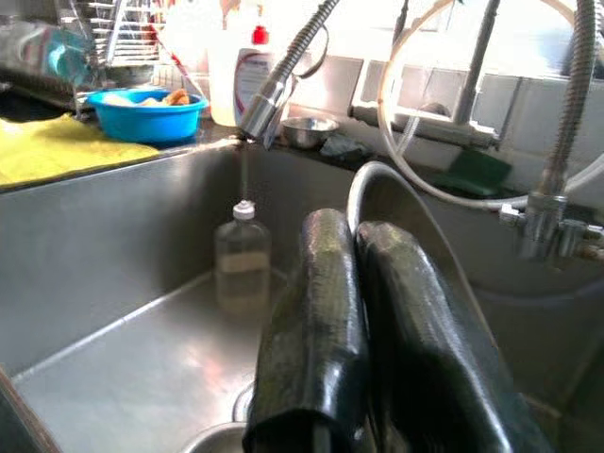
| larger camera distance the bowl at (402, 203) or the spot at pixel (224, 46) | spot at pixel (224, 46) |
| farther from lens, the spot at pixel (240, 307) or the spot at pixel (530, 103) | spot at pixel (240, 307) |
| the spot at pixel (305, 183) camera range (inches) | 22.5 |
